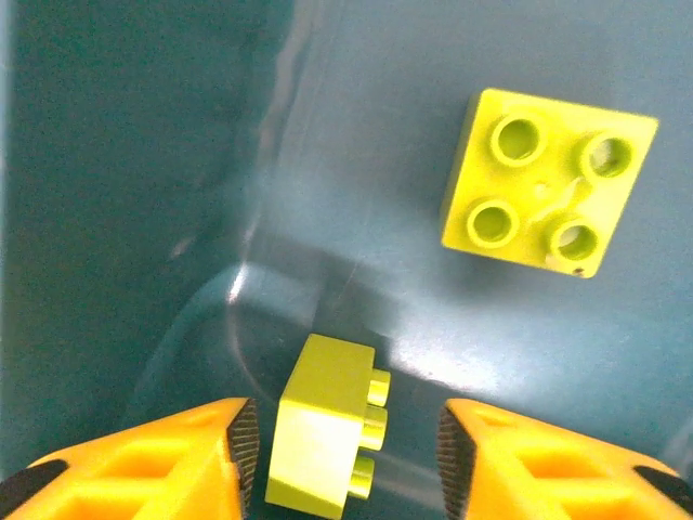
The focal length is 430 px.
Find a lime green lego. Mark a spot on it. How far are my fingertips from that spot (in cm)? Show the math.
Where the fingertips would meet: pixel (346, 418), depth ≈ 9.4 cm
Lime green lego: pixel (547, 168), depth ≈ 8.0 cm
Forward = object depth - fingertip depth = 8.0 - 9.4 = -1.4 cm
Right of the fingertips ≈ 3.8 cm
Down from the fingertips ≈ -5.2 cm
Distance = sqrt(forward^2 + right^2 + down^2) = sqrt((-1.4)^2 + 3.8^2 + (-5.2)^2) = 6.6 cm
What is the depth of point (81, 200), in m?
0.063
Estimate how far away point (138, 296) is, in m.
0.086
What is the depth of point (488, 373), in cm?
11.7
